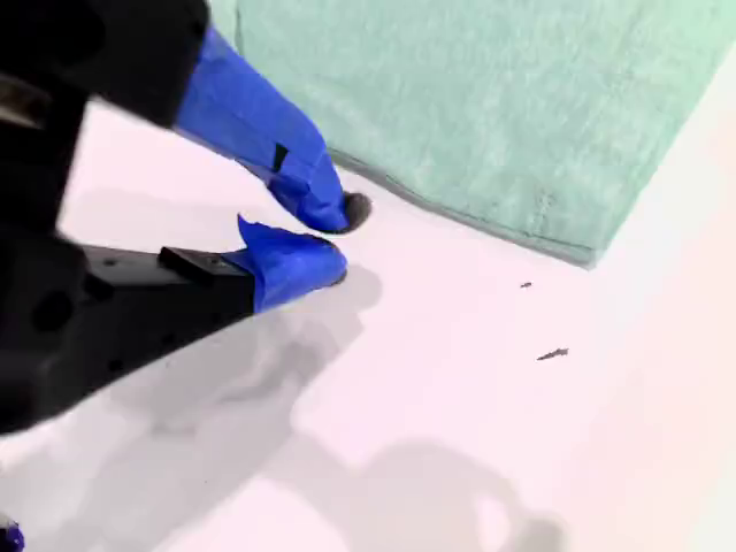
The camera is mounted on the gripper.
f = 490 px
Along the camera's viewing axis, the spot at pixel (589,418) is 6 inches out.
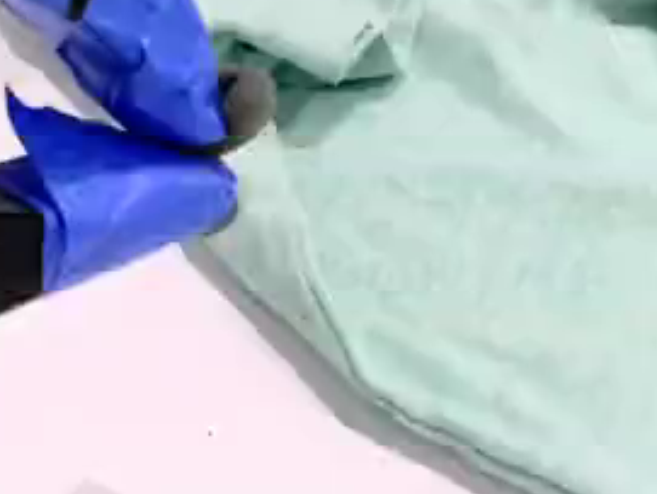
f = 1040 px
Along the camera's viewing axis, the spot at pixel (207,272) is 7 inches out.
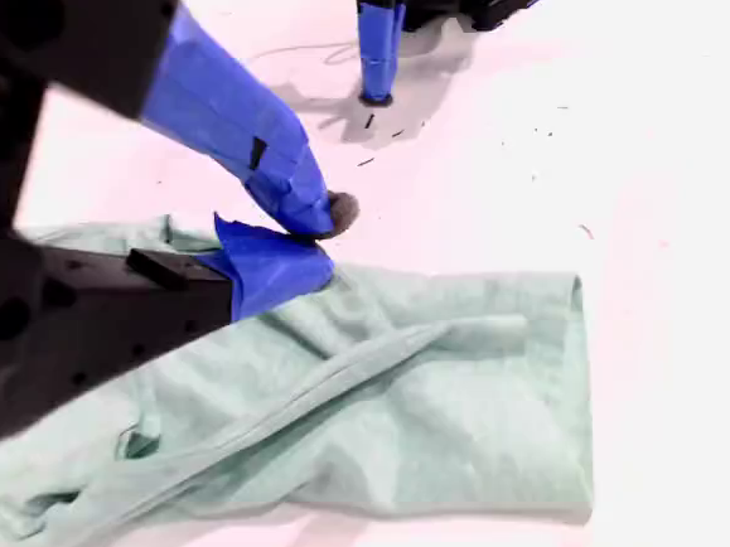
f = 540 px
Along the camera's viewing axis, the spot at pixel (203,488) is 8 inches out.
